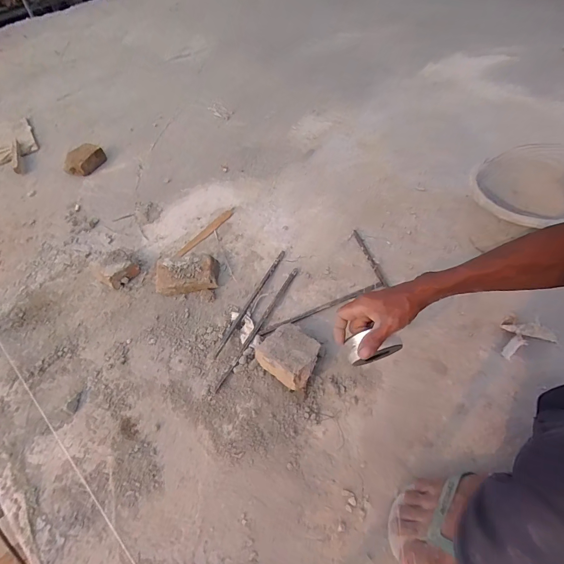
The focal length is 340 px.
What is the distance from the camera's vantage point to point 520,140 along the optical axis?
110.9cm

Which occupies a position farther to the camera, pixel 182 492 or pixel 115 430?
pixel 115 430

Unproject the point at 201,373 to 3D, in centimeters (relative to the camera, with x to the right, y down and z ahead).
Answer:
(-16.8, 19.0, 71.4)

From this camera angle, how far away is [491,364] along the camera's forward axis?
67.2 cm

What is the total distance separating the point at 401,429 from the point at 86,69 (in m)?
2.007

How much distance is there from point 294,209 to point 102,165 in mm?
704

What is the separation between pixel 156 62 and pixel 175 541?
6.204 ft

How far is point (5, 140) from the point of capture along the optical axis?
1296 millimetres

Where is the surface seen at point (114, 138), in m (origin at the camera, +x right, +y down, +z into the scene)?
(-0.619, -0.531, 1.272)

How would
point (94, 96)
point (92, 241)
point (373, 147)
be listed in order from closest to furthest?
point (92, 241) < point (373, 147) < point (94, 96)

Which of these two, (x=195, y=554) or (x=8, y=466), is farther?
(x=8, y=466)

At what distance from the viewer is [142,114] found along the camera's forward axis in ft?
4.533

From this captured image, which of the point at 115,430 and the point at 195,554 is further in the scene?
the point at 115,430

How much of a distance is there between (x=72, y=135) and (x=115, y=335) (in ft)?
3.177

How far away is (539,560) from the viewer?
18.0cm

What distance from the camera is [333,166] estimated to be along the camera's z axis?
1.048m

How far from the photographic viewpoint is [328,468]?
0.596 metres

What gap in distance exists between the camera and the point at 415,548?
0.503 metres

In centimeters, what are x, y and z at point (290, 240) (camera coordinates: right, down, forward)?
(2.2, -11.0, 91.0)

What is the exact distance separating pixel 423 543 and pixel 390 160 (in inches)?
37.07

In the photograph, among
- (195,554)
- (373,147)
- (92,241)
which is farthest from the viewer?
(373,147)

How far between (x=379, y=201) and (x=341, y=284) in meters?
0.294

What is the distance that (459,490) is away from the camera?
1.723ft
